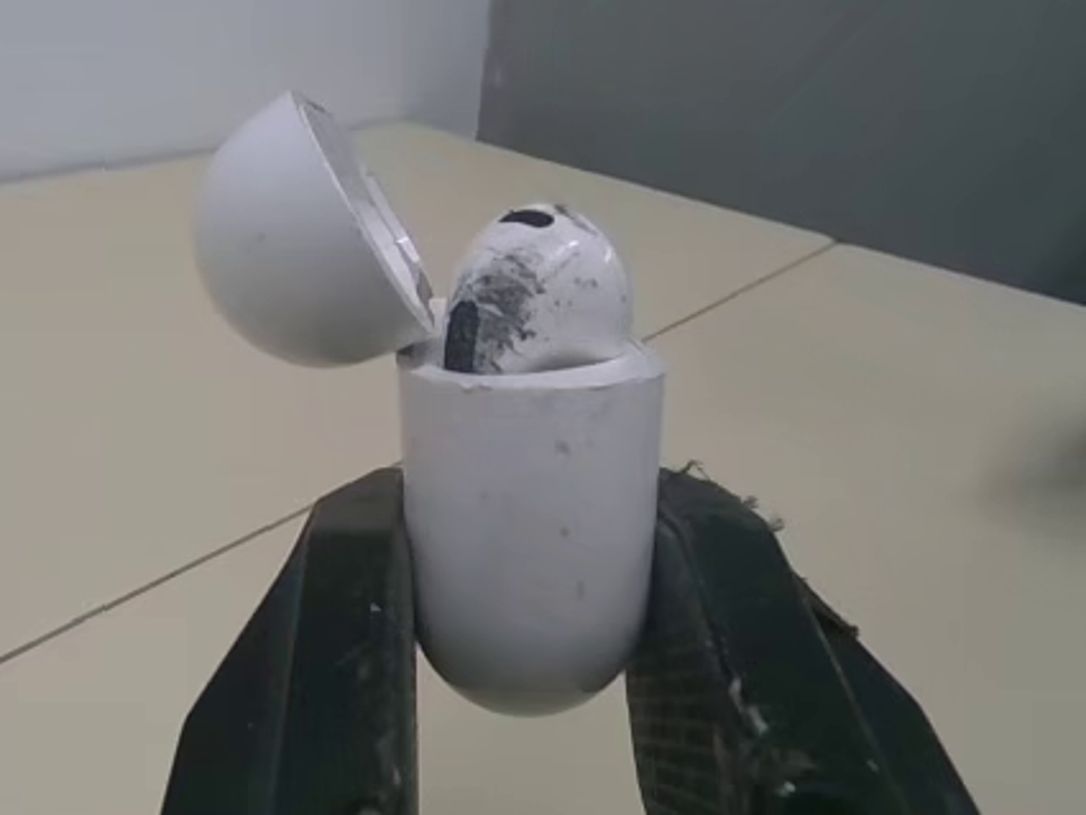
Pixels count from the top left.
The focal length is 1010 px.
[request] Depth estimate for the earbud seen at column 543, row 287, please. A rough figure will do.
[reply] 0.07 m.
